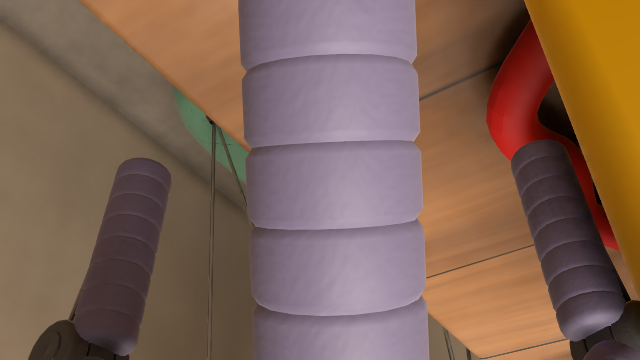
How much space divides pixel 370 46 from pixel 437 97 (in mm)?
201

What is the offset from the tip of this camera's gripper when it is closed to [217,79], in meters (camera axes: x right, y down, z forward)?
(-0.042, -0.015, 0.097)

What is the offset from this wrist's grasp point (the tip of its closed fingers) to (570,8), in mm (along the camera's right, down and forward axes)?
(54, -16, 5)

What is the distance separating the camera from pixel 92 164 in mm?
1143

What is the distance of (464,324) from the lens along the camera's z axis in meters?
0.39

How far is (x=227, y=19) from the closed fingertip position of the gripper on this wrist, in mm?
90

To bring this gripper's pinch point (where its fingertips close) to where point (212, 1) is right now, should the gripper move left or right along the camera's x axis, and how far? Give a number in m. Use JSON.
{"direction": "left", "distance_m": 0.040}

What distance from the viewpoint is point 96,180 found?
3.729ft

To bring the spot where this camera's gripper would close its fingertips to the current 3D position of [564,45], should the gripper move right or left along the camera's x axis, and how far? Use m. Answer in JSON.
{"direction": "right", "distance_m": 0.051}

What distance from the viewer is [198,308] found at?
1.25 m

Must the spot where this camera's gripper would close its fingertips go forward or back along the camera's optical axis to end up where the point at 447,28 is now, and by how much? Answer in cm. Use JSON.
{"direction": "forward", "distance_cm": 8.0}

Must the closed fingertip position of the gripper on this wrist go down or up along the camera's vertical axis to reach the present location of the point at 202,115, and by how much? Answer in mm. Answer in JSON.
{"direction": "up", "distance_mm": 85}

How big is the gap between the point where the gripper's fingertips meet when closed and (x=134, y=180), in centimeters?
5.5

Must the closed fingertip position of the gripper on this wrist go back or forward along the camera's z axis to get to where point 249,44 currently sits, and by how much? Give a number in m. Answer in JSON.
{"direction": "back", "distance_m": 0.087}

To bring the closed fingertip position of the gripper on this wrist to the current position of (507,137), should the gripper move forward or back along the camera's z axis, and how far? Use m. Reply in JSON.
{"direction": "forward", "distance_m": 0.084}

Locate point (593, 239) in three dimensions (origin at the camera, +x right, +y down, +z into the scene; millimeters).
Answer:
(59, 13, 127)

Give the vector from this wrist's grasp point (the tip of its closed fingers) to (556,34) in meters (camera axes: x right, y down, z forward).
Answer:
(0.051, -0.010, 0.006)

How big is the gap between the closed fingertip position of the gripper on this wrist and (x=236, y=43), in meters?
0.09

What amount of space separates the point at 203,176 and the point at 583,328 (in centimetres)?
135.3

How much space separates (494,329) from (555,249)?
0.29m
